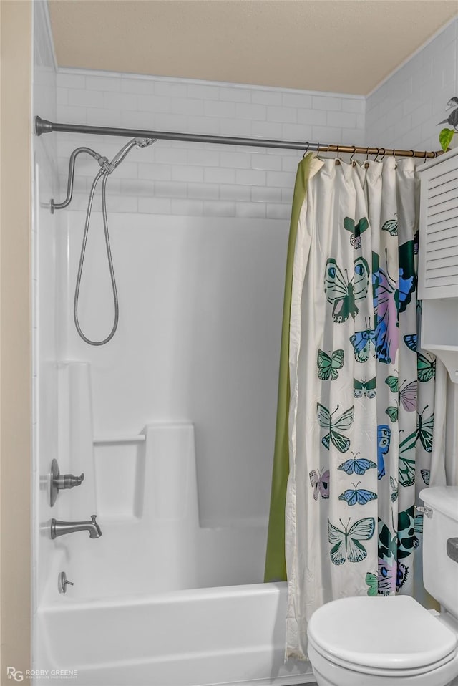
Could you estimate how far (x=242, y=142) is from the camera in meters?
2.10

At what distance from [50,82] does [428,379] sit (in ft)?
6.22

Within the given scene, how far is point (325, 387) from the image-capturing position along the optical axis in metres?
2.14

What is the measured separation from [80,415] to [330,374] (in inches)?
46.4

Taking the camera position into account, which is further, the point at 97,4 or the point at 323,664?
the point at 97,4

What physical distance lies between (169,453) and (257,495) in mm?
511

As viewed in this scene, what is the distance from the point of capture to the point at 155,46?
95.5 inches

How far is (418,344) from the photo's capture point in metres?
2.22

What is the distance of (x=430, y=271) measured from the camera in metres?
2.11

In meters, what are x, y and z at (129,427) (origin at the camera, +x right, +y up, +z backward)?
(-0.48, -0.41, -2.73)

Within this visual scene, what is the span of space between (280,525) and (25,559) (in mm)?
950

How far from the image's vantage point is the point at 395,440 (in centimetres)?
216

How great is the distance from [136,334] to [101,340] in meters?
0.16

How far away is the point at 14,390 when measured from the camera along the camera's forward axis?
1565 millimetres

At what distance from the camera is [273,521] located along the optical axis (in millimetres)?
2166

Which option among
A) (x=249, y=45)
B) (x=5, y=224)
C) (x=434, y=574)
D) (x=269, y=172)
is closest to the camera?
(x=5, y=224)

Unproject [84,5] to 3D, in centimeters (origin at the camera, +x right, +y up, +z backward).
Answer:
(-54, 126, -211)

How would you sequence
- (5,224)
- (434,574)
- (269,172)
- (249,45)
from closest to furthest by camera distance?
(5,224)
(434,574)
(249,45)
(269,172)

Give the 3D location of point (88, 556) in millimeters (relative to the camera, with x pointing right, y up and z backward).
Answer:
(-622, -941, -2510)

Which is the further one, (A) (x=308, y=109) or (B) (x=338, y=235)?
(A) (x=308, y=109)

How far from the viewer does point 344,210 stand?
2.12 metres

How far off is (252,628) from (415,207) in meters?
1.69

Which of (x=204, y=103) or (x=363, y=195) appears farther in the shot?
(x=204, y=103)
